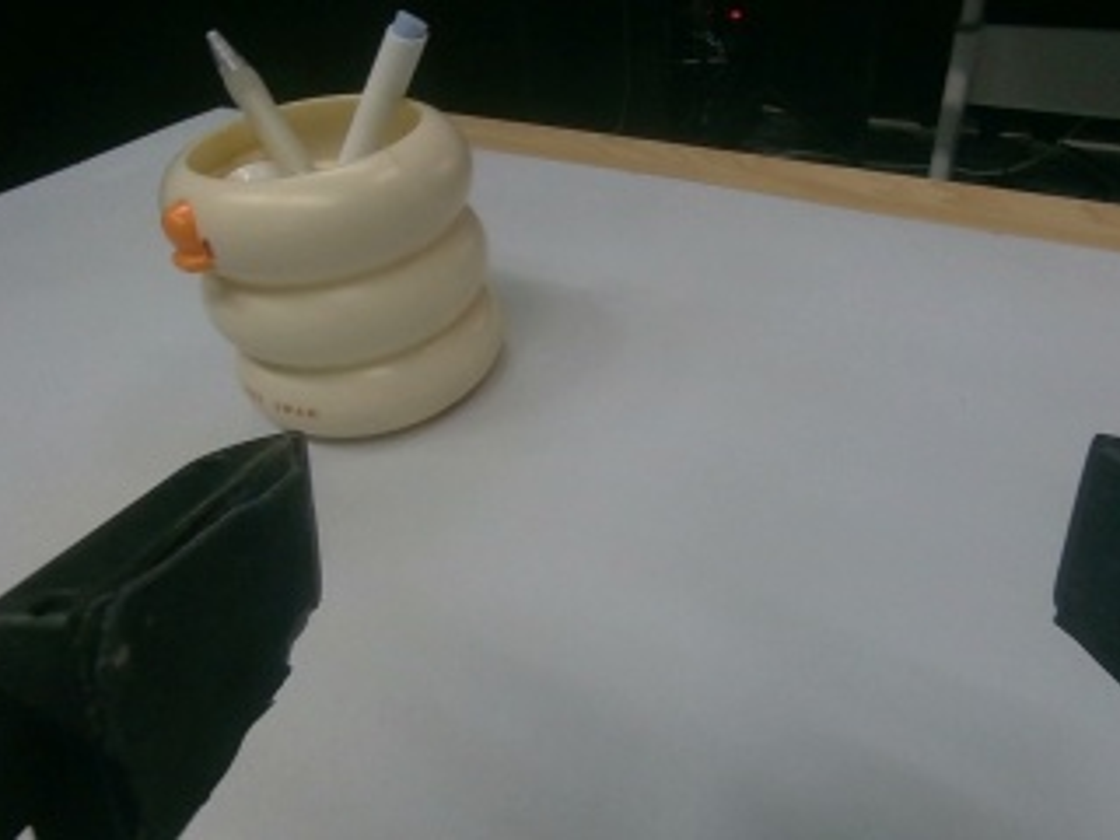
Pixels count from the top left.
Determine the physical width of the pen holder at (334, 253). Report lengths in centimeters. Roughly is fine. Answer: 10 cm.
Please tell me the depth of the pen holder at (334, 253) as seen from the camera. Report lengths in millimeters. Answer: 231 mm.
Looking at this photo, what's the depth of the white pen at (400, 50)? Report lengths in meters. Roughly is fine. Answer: 0.26 m.
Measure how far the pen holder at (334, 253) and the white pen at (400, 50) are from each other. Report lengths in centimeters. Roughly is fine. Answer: 8 cm.
